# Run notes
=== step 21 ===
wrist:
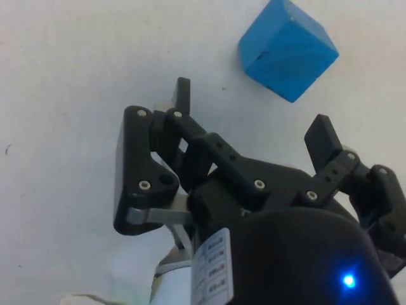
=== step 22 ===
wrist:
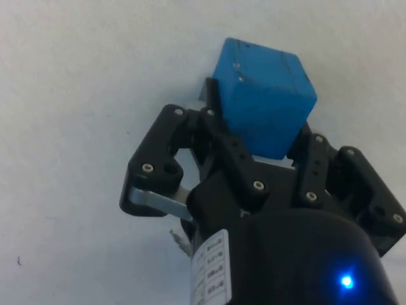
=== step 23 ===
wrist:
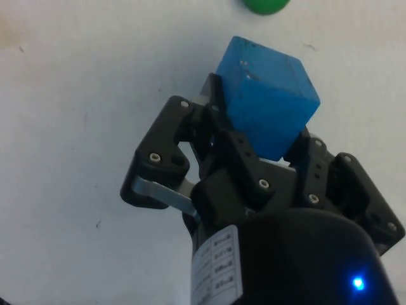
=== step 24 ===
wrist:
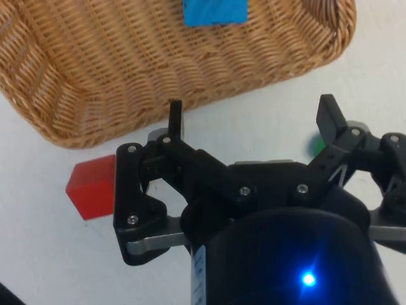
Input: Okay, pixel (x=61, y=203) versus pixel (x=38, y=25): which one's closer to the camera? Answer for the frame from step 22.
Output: Pixel (x=38, y=25), it seems.
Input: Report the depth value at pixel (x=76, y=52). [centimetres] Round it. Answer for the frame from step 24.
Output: Its depth is about 36 cm.
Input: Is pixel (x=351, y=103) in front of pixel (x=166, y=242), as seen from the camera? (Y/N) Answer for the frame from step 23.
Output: Y
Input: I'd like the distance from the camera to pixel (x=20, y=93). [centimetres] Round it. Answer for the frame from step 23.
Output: Pixel (x=20, y=93) sits about 37 cm away.
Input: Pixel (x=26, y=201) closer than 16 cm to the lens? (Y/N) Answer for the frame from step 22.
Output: N
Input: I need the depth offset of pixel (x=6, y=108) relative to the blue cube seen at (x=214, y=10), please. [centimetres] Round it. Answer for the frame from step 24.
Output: 11 cm more distance.
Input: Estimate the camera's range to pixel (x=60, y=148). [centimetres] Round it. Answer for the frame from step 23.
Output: I'd estimate 42 cm.
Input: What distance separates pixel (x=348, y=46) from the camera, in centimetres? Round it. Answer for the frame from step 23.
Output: It's about 36 cm away.
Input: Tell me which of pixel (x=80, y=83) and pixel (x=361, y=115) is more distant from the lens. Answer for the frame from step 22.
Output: Pixel (x=361, y=115) is the more distant one.
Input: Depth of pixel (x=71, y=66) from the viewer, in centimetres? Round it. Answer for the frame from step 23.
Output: The depth is 35 cm.
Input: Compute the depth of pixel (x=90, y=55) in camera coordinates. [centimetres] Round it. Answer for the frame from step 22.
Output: About 24 cm from the camera.
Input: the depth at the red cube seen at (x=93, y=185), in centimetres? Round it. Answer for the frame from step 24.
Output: It's roughly 41 cm from the lens.
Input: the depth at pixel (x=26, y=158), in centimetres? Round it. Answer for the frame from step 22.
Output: It's about 29 cm away.
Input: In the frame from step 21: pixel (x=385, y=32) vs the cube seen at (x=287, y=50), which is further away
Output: That would be pixel (x=385, y=32).
